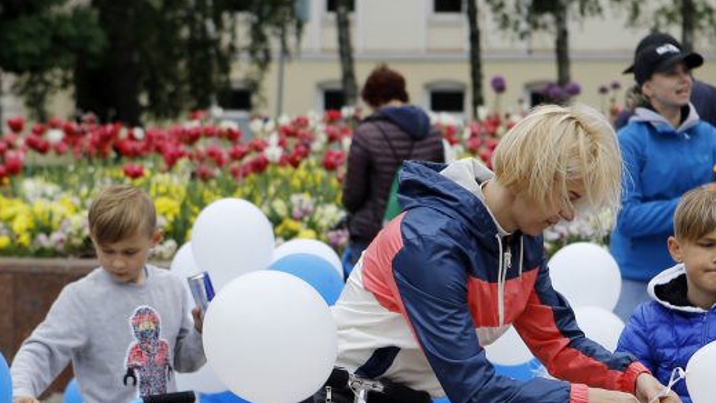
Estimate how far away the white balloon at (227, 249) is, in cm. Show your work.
Edges: (221, 198), (220, 289)
True size ≈ 31.7 cm
Apparent size = √((221 − 220)² + (289 − 198)²) = 91 px
Focal length ≈ 1830 px
Distance from the camera = focal length × true size ÷ apparent size = 1830 × 31.7 ÷ 91 = 637.5 cm
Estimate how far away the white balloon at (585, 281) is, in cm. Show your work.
Edges: (550, 276), (621, 276)
True size ≈ 26.1 cm
Apparent size = 621 − 550 = 71 px
Distance from the camera = focal length × true size ÷ apparent size = 1830 × 26.1 ÷ 71 = 672.7 cm
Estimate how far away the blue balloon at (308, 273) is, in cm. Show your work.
Edges: (276, 259), (338, 297)
True size ≈ 25.2 cm
Apparent size = √((338 − 276)² + (297 − 259)²) = 73 px
Distance from the camera = focal length × true size ÷ apparent size = 1830 × 25.2 ÷ 73 = 631.7 cm
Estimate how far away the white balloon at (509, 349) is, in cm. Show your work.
Edges: (508, 328), (530, 360)
True size ≈ 13.2 cm
Apparent size = √((530 − 508)² + (360 − 328)²) = 39 px
Distance from the camera = focal length × true size ÷ apparent size = 1830 × 13.2 ÷ 39 = 619.4 cm
